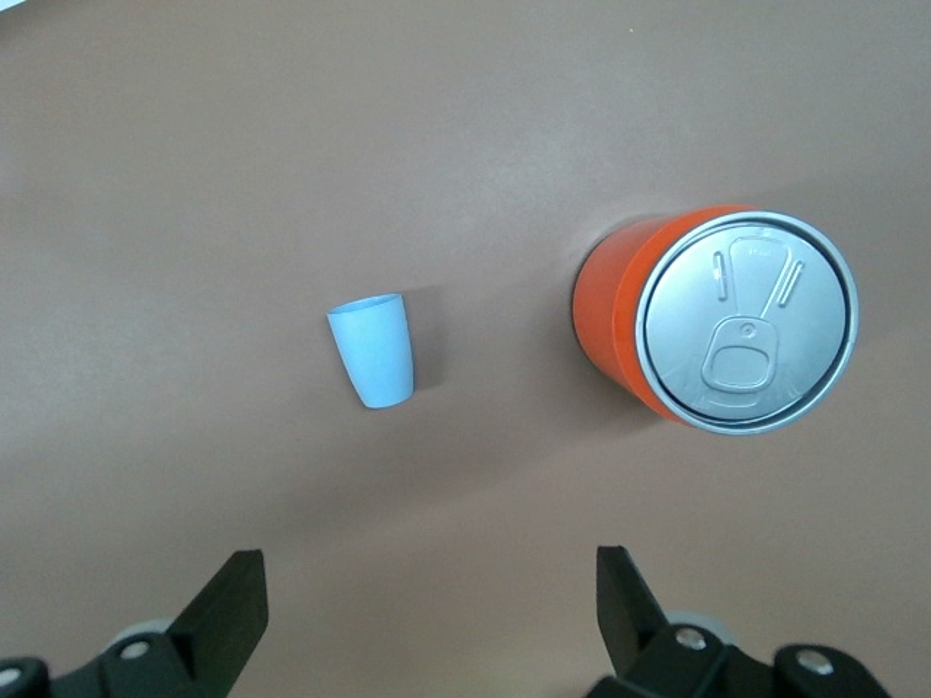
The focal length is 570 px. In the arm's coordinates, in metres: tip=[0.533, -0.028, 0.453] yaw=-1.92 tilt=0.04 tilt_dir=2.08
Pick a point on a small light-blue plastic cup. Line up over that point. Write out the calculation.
Small light-blue plastic cup: pixel (370, 326)
Spot straight below the gripper: (467, 343)
Offset right in the image: about -0.091 m
Offset up in the image: about 0.028 m
Image right, in the arm's axes = (cos(yaw), sin(yaw)) = (cos(-1.92), sin(-1.92)) = (-0.342, -0.940)
Image up, in the arm's axes = (-sin(yaw), cos(yaw)) = (0.940, -0.342)
Move = offset right * image right + offset up * image up = -0.091 * (-0.342, -0.940) + 0.028 * (0.940, -0.342) = (0.057, 0.076) m
New position = tip + move = (0.533, -0.028) + (0.057, 0.076) = (0.590, 0.048) m
Length of the move = sqrt(0.057^2 + 0.076^2) = 0.095 m
Lined up to begin with (within 0.02 m)? 0.095 >= 0.02, so no
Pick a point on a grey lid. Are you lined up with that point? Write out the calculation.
Grey lid: pixel (748, 304)
Spot straight below the gripper: (467, 343)
Offset right in the image: about 0.210 m
Offset up in the image: about 0.055 m
Image right, in the arm's axes = (cos(yaw), sin(yaw)) = (cos(-1.92), sin(-1.92)) = (-0.342, -0.940)
Image up, in the arm's axes = (-sin(yaw), cos(yaw)) = (0.940, -0.342)
Move = offset right * image right + offset up * image up = 0.210 * (-0.342, -0.940) + 0.055 * (0.940, -0.342) = (-0.020, -0.216) m
New position = tip + move = (0.533, -0.028) + (-0.020, -0.216) = (0.513, -0.244) m
Length of the move = sqrt((-0.020)^2 + (-0.216)^2) = 0.217 m
Lined up (within 0.02 m)? 0.217 >= 0.02, so no
